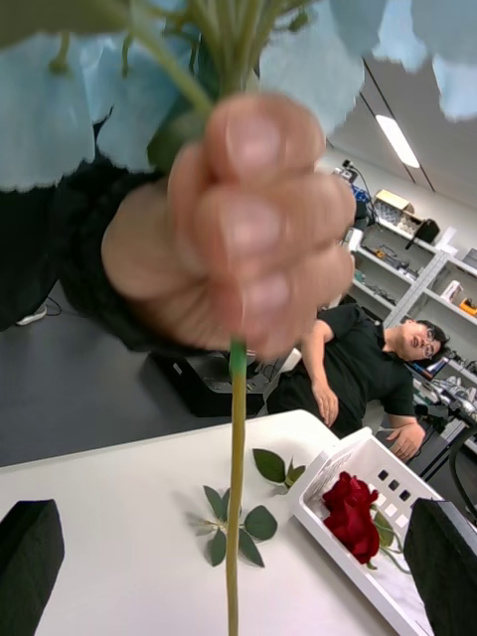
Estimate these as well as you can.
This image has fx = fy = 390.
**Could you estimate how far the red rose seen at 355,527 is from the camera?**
56.0 centimeters.

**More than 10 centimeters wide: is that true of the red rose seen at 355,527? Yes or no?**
No.

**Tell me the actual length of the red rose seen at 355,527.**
8.3 centimeters.

